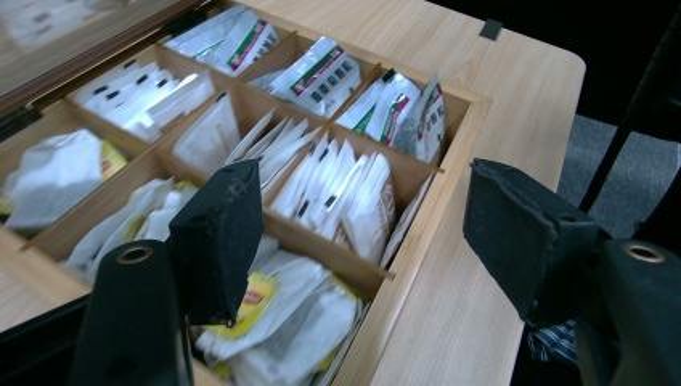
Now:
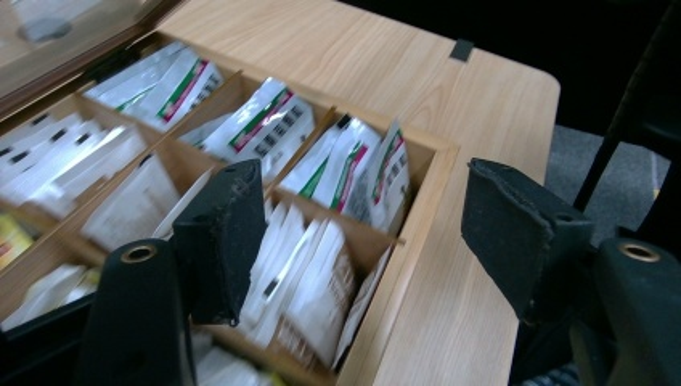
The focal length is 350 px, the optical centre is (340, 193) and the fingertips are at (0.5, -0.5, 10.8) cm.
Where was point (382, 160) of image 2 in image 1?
[423, 106]
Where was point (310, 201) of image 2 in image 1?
[362, 136]
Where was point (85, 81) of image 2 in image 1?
[164, 34]
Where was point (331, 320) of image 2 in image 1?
[376, 240]
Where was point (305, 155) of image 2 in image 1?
[355, 102]
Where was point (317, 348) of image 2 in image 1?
[365, 259]
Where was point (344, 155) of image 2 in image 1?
[388, 104]
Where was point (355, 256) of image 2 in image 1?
[398, 187]
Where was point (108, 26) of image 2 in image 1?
out of view
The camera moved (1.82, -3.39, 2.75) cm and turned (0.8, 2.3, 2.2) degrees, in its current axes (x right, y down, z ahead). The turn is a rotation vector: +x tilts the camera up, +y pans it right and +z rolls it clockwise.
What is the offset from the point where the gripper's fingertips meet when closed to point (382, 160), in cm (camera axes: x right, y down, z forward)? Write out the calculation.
In image 1: (423, 106)
Lens distortion: small
Corrected for the turn = (423, 106) rotated by (-0.8, -2.3, -2.2) degrees = (405, 109)
Shift in y = 109 - 160 = -51 px
Pixels from centre = 109 - 193 = -84 px
Depth = (focal length × move down - pixels from centre × move ahead) / shift = (350 × (-3.39) - (-84) × 2.75) / (-51) = (-1186.5 - (-231)) / (-51) = -955.5 / (-51) = 18.7 cm
Right of the camera = (x - centre x) × depth / focal length = (382 - 340) × 18.7 / 350 = 2.2 cm
Down from the camera = (y - centre y) × depth / focal length = (160 - 193) × 18.7 / 350 = -1.8 cm
Offset = (right, down, depth) - fingertips = (2.2, -1.8, 18.7) - (0.5, -0.5, 10.8) = (1.7, -1.3, 7.9) cm
Between the fingers? no
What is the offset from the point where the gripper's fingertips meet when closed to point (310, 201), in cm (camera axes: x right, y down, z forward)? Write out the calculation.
In image 1: (362, 136)
Lens distortion: small
Corrected for the turn = (362, 136) rotated by (-0.8, -2.3, -2.2) degrees = (346, 141)
Shift in y = 141 - 201 = -60 px
Pixels from centre = 141 - 193 = -52 px
Depth = (focal length × move down - pixels from centre × move ahead) / shift = (350 × (-3.39) - (-52) × 2.75) / (-60) = (-1186.5 - (-143)) / (-60) = -1043.5 / (-60) = 17.4 cm
Right of the camera = (x - centre x) × depth / focal length = (310 - 340) × 17.4 / 350 = -1.5 cm
Down from the camera = (y - centre y) × depth / focal length = (201 - 193) × 17.4 / 350 = 0.4 cm
Offset = (right, down, depth) - fingertips = (-1.5, 0.4, 17.4) - (0.5, -0.5, 10.8) = (-2.0, 0.9, 6.6) cm
Between the fingers? no
